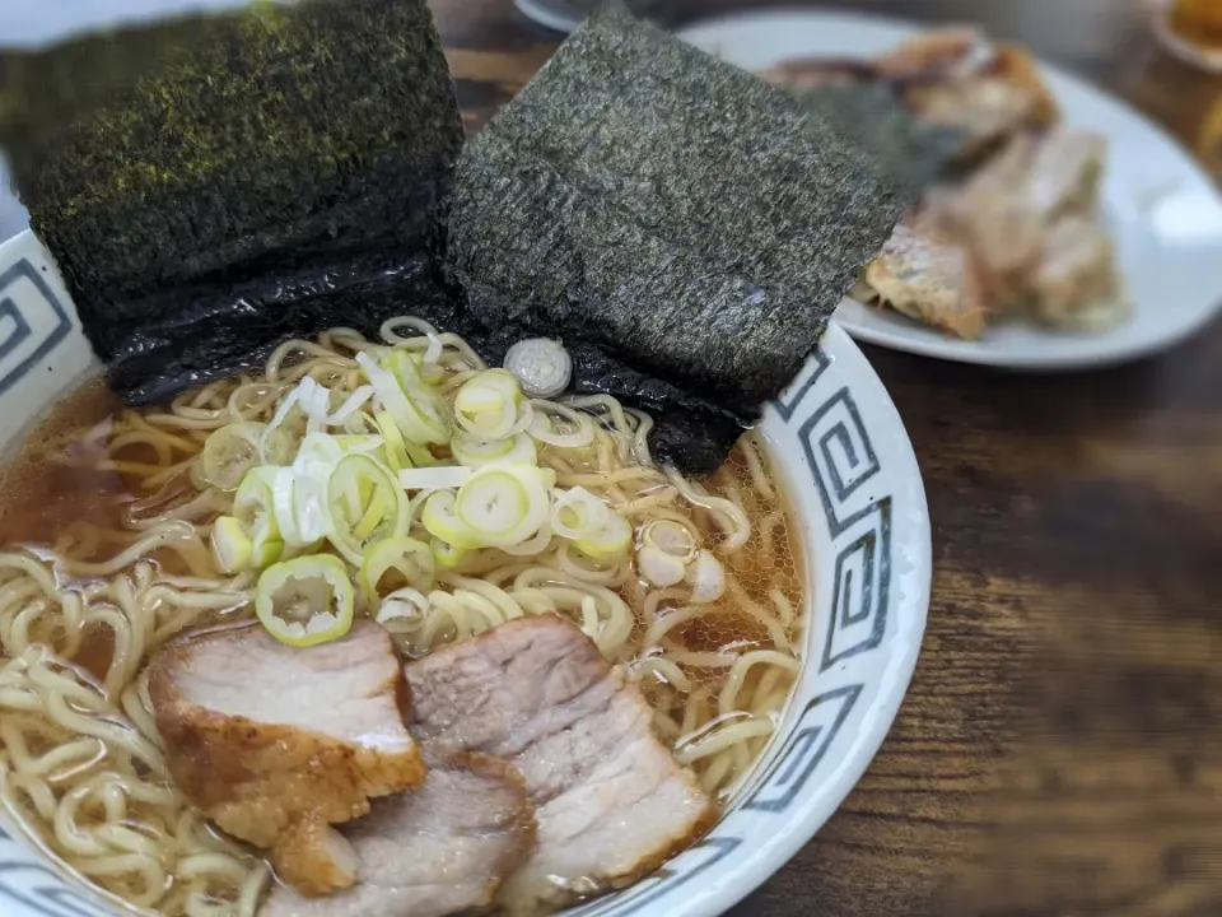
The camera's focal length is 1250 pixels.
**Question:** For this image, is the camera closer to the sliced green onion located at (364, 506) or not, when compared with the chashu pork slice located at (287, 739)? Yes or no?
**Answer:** no

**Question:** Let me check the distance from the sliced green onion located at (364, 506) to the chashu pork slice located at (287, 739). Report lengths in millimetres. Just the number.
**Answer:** 55

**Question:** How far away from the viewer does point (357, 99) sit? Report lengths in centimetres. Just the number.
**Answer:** 27.0

